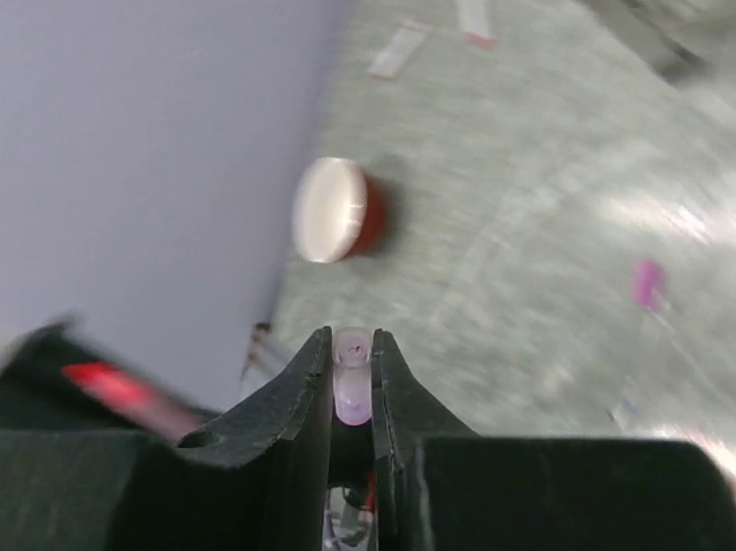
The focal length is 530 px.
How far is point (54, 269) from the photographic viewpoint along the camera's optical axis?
0.622m

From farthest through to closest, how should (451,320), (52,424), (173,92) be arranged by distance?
(173,92), (451,320), (52,424)

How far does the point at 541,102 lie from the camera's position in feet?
1.483

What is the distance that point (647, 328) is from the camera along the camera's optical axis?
36.1cm

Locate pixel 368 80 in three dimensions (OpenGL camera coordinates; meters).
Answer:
(0.001, 0.243, -0.656)

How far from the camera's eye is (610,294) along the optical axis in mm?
384

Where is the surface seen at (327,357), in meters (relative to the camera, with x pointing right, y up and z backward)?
(-0.009, -0.019, -0.123)

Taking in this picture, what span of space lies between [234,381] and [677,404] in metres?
0.611

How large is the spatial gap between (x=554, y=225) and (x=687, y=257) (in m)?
0.105

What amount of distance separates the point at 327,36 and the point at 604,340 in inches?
22.56

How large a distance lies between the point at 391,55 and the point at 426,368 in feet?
1.216

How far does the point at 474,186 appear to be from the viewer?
0.499 m

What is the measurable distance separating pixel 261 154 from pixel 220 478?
2.367 feet

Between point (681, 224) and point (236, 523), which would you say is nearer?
point (236, 523)

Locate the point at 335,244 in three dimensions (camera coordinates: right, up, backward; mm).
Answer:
(-38, 36, -607)

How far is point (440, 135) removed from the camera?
0.543m

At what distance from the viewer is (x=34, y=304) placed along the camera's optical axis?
2.033 feet

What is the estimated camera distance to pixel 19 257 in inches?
23.57

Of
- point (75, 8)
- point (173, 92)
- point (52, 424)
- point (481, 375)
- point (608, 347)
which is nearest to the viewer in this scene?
point (52, 424)

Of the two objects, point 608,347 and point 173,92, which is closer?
point 608,347

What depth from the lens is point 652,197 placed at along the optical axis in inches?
14.52

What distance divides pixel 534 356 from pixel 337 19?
56.1 cm
